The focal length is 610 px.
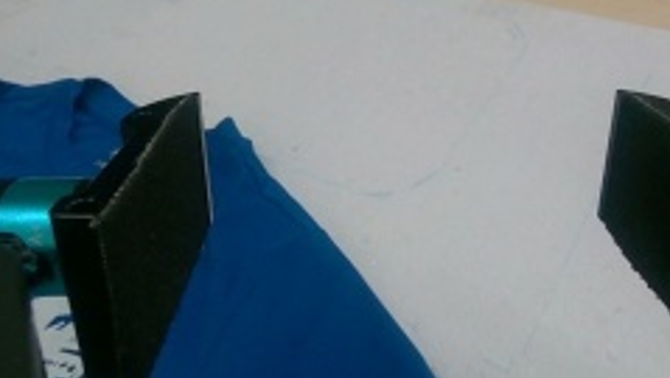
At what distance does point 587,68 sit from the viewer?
0.341 meters

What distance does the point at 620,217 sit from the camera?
0.344ft

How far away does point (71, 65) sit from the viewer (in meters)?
0.425

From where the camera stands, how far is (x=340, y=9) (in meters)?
0.429

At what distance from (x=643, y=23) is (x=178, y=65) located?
299mm

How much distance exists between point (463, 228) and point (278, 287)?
0.282ft

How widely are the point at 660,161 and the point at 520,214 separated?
0.187 m

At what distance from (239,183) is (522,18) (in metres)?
0.220

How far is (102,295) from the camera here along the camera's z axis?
0.240ft

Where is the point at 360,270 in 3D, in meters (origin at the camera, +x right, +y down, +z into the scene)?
(0.011, 0.034, 0.266)

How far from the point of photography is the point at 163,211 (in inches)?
3.49

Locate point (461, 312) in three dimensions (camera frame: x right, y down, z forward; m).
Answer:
(0.050, 0.048, 0.244)

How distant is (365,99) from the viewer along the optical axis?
13.79 inches

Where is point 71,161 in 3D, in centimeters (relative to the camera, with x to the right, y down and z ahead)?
(-14.7, -1.6, 34.0)

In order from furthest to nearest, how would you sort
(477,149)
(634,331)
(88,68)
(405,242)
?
(88,68) > (477,149) > (405,242) > (634,331)

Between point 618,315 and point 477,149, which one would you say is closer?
point 618,315

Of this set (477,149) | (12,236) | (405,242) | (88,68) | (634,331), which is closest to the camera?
(12,236)

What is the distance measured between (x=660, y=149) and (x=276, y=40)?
1.132 feet

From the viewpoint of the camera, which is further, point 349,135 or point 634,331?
point 349,135

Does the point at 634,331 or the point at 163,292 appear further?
the point at 634,331

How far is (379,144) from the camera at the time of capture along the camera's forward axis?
321 mm

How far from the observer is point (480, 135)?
1.033 ft

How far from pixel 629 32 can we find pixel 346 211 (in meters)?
0.214
